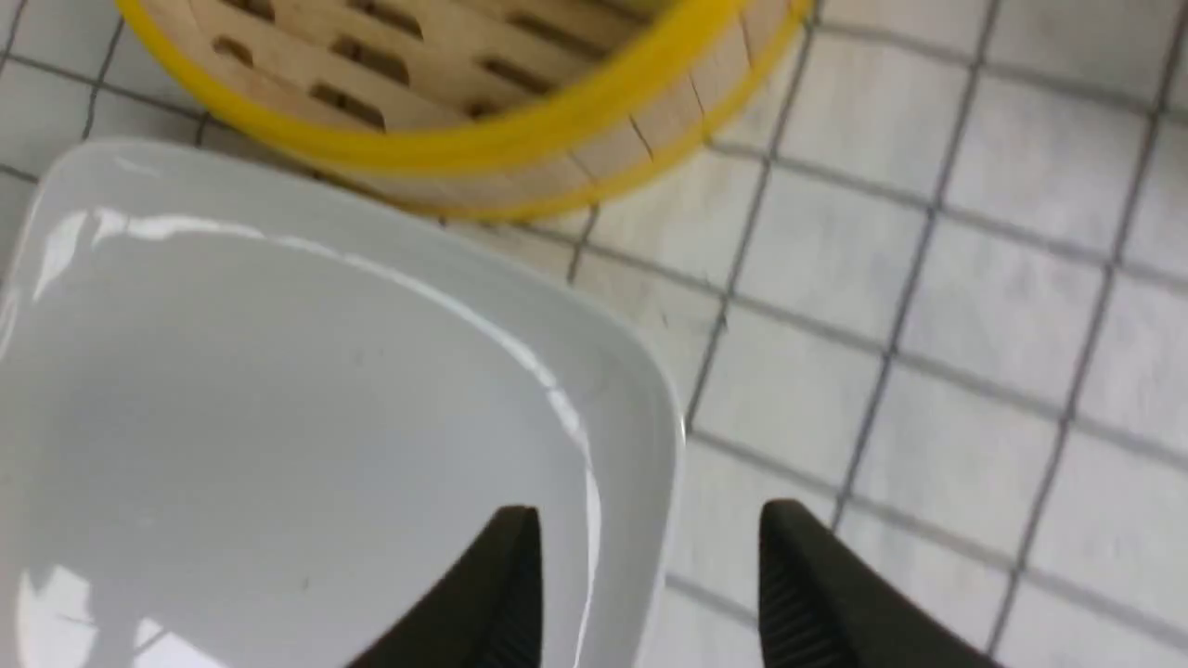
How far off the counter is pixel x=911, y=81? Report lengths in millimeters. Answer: 0
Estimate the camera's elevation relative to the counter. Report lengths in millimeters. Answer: 253
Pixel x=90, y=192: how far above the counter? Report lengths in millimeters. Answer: 20
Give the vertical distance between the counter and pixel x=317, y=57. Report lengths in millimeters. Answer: 29
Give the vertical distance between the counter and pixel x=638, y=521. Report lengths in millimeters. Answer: 18
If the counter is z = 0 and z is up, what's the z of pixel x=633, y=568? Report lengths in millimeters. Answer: 18
